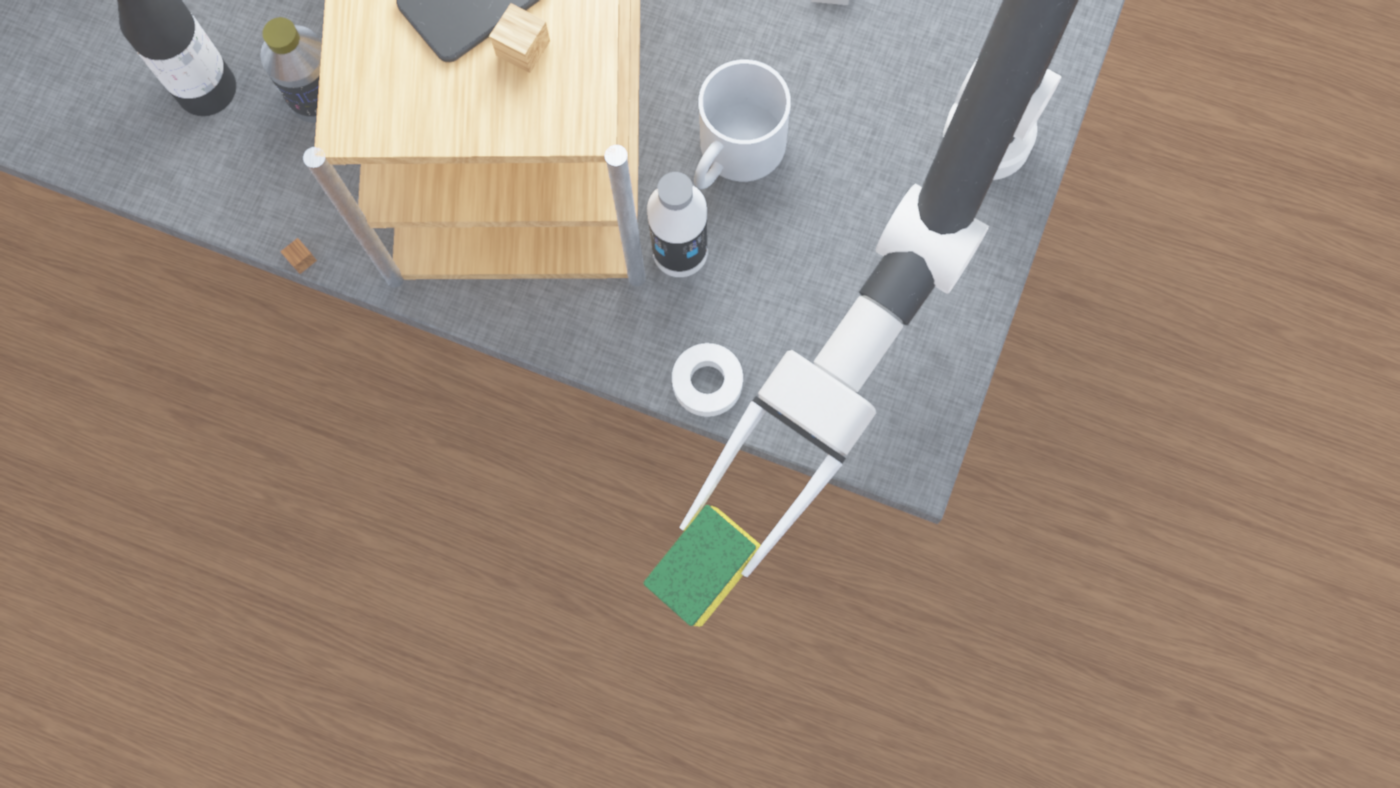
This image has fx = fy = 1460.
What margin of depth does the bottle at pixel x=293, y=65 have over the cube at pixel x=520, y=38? 23 centimeters
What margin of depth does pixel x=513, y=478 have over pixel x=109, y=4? 65 centimeters
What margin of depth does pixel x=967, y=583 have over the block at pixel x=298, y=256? 69 centimeters
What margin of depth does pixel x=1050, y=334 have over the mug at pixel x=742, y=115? 74 centimeters
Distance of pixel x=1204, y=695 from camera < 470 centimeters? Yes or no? yes
